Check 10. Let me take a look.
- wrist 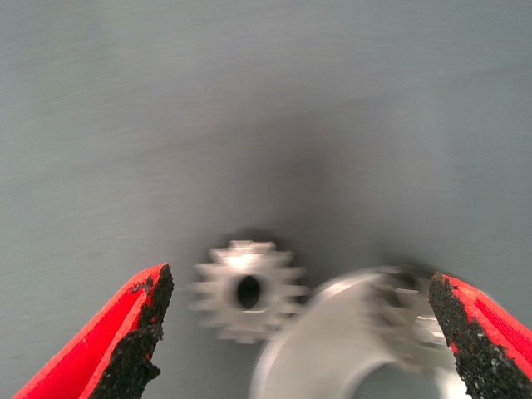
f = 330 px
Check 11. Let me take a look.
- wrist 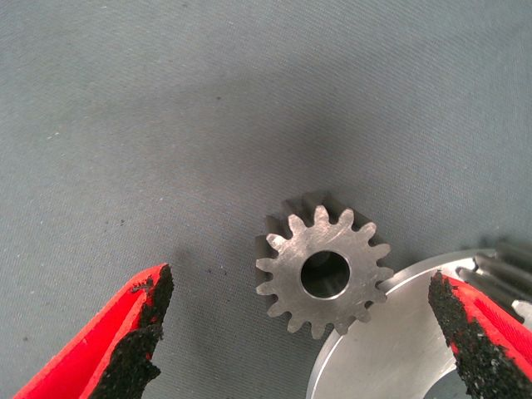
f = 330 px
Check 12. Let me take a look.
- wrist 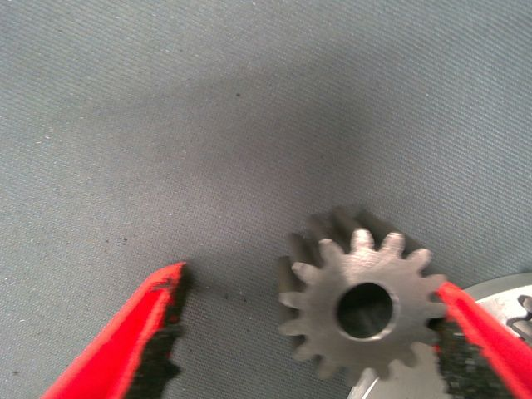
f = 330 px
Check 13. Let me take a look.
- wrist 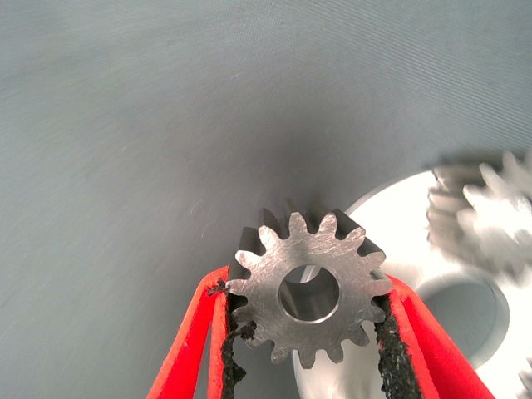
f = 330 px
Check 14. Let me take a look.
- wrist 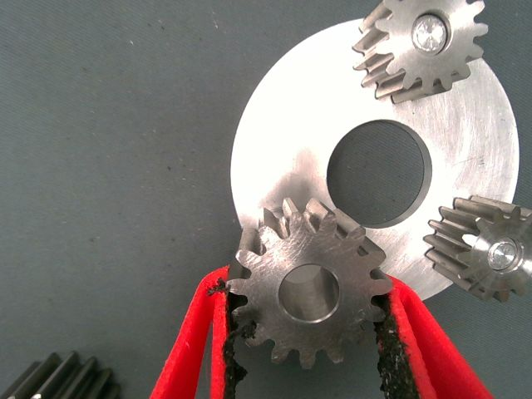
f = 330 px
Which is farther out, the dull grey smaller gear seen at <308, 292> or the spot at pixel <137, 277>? the spot at pixel <137, 277>
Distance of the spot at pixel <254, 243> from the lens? about 8 cm
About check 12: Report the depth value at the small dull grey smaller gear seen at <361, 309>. about 8 cm
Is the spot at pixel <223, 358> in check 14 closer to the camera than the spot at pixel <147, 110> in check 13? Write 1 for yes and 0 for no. 1
